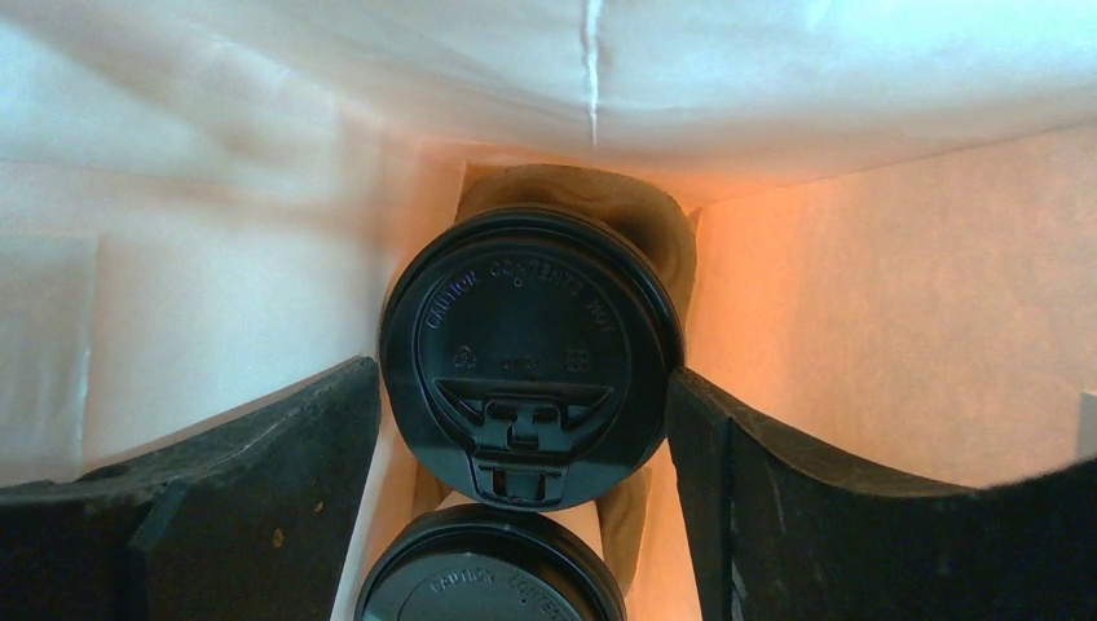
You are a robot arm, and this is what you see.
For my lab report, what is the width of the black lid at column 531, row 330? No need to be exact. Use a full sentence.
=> The black lid at column 531, row 330 is approximately 7 cm in width.
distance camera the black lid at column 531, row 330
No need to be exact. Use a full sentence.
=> Along the camera's viewing axis, the black lid at column 531, row 330 is 14 cm out.
